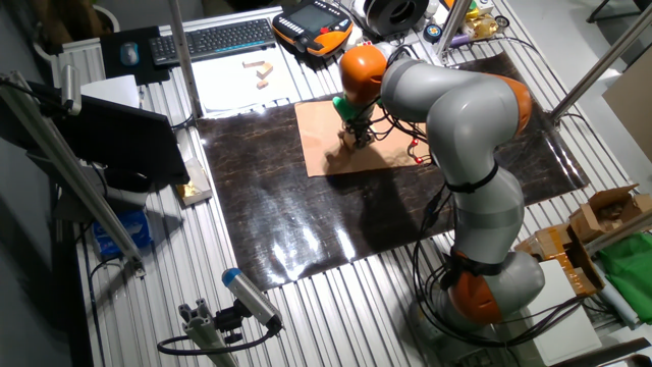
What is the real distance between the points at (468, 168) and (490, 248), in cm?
18.0
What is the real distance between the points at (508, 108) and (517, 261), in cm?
35.1
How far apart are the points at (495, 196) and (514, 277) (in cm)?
20.6
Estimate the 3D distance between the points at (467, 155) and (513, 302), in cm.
33.7
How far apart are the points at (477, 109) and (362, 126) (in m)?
0.596
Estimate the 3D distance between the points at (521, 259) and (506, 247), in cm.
10.8
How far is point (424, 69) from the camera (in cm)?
98.5
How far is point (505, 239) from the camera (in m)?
0.914
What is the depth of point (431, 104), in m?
0.976
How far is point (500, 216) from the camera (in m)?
0.898
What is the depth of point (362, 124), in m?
1.384
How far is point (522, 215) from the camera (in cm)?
92.2
